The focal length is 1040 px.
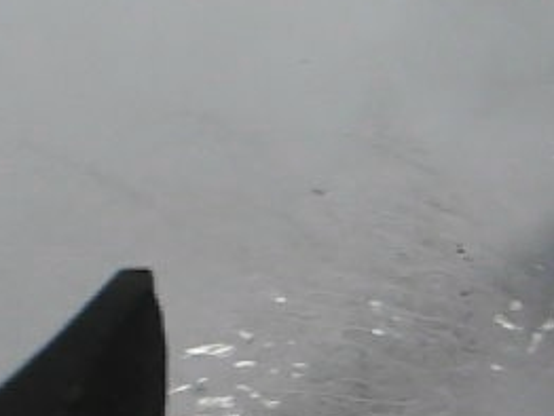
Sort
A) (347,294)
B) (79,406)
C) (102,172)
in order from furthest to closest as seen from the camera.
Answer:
(347,294), (102,172), (79,406)

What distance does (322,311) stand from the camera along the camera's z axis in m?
0.305

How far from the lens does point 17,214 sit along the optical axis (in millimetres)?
278

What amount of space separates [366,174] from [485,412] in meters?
0.078

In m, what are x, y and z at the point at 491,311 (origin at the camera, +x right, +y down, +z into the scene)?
(0.067, 0.032, 0.328)

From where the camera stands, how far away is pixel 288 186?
311 mm

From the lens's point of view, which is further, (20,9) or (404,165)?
(404,165)

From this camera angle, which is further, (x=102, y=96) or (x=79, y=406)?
(x=102, y=96)

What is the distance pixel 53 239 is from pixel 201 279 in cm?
4.1

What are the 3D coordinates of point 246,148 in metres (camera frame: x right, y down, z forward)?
(-0.009, -0.017, 0.308)

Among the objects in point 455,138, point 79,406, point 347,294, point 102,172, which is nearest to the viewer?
point 79,406

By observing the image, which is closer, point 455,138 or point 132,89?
point 132,89

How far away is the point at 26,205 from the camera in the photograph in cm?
27.9

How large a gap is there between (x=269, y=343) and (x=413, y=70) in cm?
10.3

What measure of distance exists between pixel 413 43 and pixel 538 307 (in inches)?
3.72

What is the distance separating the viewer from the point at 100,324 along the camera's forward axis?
101 mm

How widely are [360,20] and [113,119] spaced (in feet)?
0.298

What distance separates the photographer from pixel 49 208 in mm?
281

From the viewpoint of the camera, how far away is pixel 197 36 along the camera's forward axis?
310 mm

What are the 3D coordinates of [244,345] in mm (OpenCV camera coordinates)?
(-8, 36, 294)

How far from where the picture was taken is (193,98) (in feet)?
1.002

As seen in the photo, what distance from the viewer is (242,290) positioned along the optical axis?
29.7 centimetres

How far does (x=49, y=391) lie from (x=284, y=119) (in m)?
0.231
